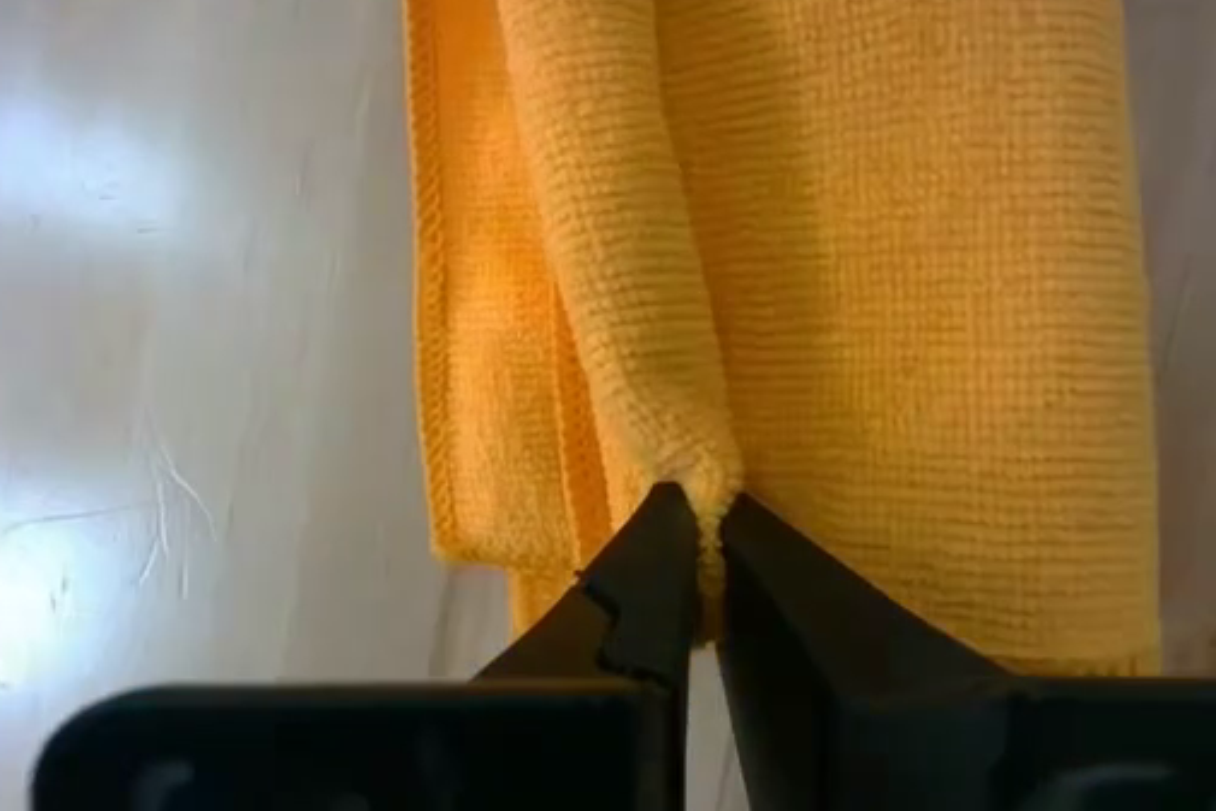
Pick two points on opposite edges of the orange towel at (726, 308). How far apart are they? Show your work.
Real size ~ 10.4 cm
Edges: (417, 308), (1142, 308)
Apparent size = 1142 - 417 = 725 px
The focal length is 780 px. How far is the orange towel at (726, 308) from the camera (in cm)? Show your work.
Depth = focal length * real size / apparent size = 780 * 10.4 / 725 = 11.2 cm
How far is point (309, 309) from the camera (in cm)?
14.8
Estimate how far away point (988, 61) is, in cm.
9.5
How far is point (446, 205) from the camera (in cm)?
13.0
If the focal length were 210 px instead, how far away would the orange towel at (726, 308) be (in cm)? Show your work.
Depth = focal length * real size / apparent size = 210 * 10.4 / 725 = 3.0 cm
